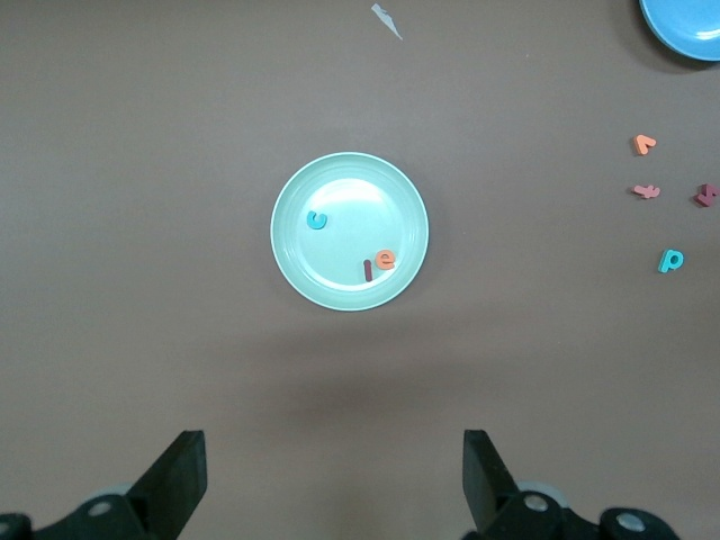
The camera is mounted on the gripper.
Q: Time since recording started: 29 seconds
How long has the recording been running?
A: 29 seconds
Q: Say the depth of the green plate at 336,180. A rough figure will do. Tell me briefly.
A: Looks like 22 in.
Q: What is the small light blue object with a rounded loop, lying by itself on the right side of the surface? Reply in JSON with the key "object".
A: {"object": "letter p"}
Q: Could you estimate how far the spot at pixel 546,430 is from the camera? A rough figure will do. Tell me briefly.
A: Close to 24 in.
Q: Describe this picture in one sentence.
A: A pale green plate holding a few small colourful letters sits on a grey-brown surface, with more letters and part of a blue dish to the right and two dark gripper fingers at the bottom.
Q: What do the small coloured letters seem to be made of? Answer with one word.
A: Plastic
